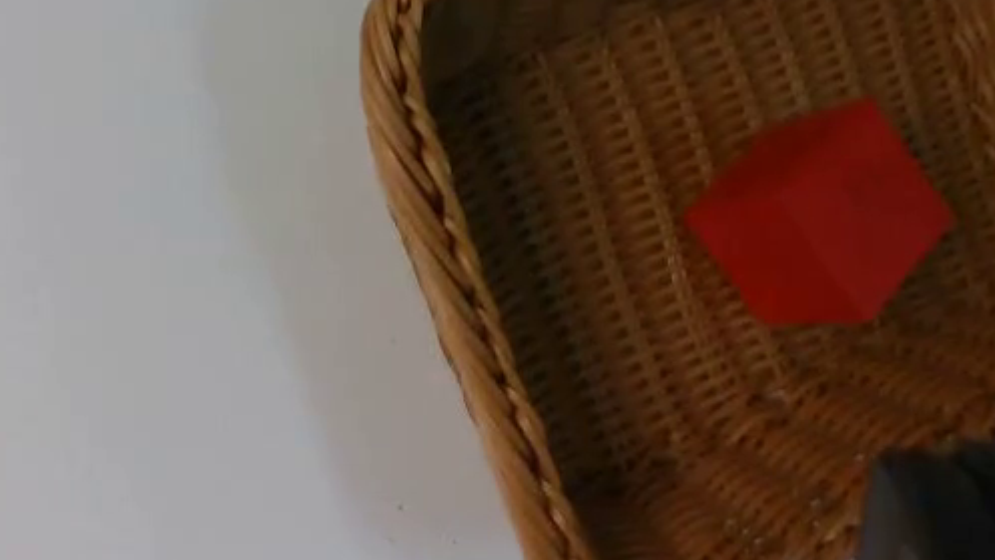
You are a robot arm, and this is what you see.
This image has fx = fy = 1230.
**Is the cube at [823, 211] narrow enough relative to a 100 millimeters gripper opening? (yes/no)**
Yes.

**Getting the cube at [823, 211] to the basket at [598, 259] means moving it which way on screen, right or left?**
left

